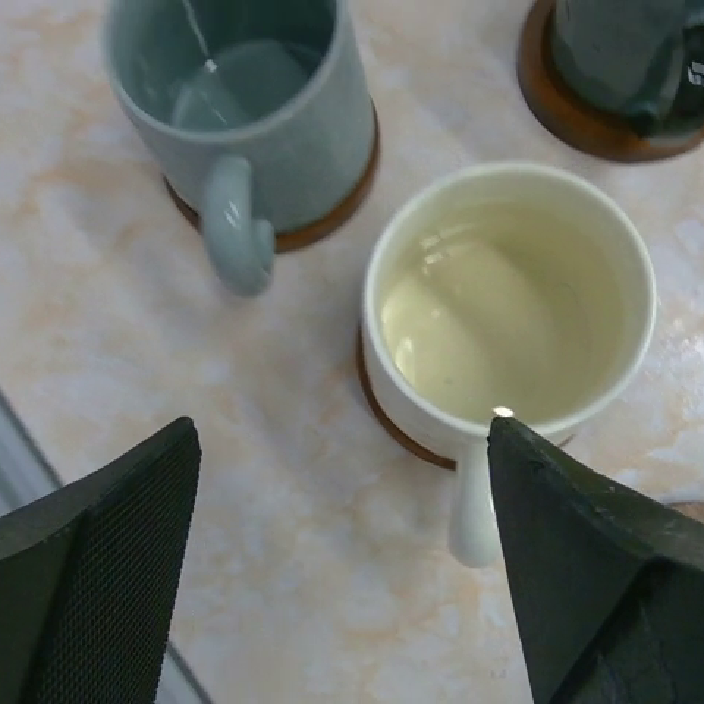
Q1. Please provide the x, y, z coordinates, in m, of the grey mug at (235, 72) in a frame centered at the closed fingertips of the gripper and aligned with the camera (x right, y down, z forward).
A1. (-0.053, -0.155, 0.158)

